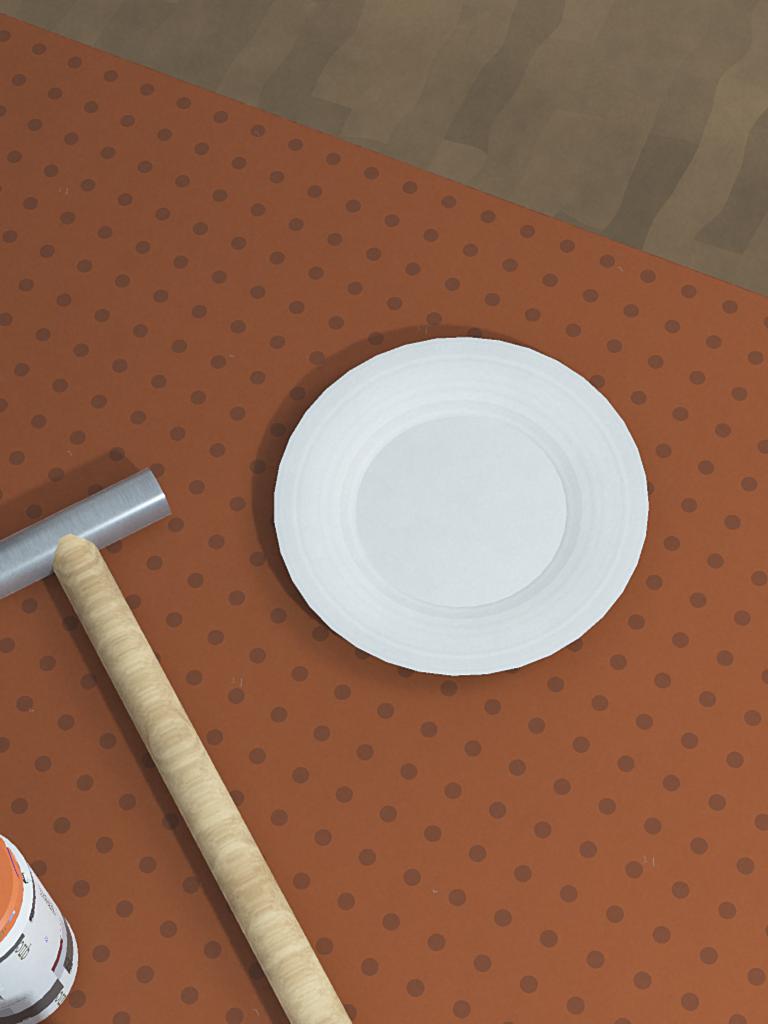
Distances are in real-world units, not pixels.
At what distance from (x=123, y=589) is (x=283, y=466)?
0.10m

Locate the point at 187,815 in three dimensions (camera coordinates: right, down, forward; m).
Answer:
(-0.095, 0.147, 1.037)

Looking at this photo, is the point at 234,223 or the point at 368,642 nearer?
the point at 368,642

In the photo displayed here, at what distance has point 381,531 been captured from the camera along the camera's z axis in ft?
3.66

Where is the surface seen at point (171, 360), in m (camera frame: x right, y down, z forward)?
(-0.116, -0.082, 1.167)

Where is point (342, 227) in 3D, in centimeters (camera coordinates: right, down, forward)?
(-2.3, -15.9, 119.9)

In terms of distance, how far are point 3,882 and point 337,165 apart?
49.2 cm

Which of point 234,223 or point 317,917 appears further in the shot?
point 234,223

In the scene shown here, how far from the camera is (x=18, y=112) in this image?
124.1cm

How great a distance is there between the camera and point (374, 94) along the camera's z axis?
2207mm

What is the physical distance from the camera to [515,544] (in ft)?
3.64

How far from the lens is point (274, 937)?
100.4 centimetres

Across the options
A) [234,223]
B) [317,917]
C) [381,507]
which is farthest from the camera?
[234,223]

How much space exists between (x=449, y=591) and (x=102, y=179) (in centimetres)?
32.4

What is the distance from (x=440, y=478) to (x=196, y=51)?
1.23 meters

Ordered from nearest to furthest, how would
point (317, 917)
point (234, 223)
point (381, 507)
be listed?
point (317, 917) < point (381, 507) < point (234, 223)

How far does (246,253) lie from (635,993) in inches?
18.00

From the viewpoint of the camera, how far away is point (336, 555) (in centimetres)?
110.3

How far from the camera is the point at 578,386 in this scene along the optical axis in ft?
3.72

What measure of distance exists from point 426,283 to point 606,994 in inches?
15.77

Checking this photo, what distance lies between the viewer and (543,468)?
112.6cm

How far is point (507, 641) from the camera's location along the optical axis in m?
1.08
